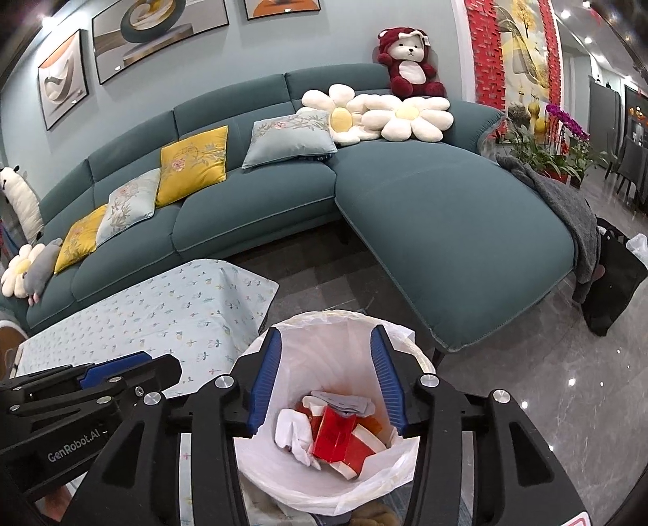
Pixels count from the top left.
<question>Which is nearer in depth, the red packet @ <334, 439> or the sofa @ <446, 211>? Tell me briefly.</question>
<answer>The red packet is closest.</answer>
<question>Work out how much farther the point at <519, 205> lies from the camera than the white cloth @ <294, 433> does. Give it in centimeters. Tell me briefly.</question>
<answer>I'd say 21.6 cm.</answer>
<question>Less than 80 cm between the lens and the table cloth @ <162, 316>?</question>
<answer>Yes</answer>
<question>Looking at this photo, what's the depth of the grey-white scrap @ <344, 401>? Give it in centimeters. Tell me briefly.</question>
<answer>41.2 cm, roughly.</answer>
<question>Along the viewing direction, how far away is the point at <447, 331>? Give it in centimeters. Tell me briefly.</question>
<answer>I'd estimate 43.7 cm.</answer>
